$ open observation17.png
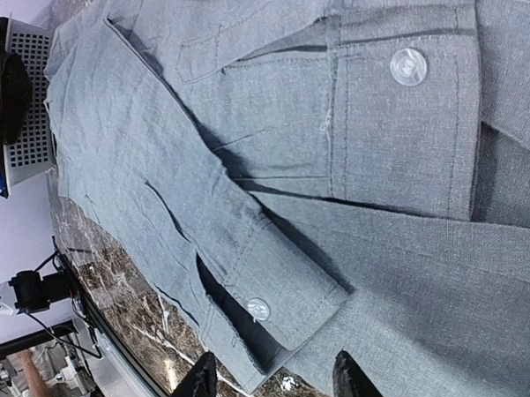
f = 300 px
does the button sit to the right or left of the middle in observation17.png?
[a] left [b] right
b
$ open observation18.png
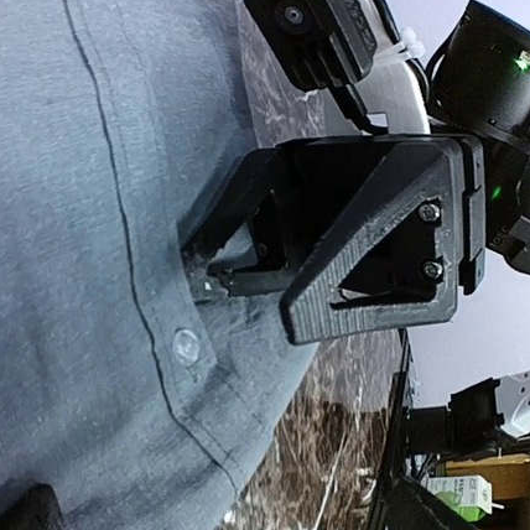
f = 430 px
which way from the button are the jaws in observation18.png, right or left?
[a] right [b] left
a
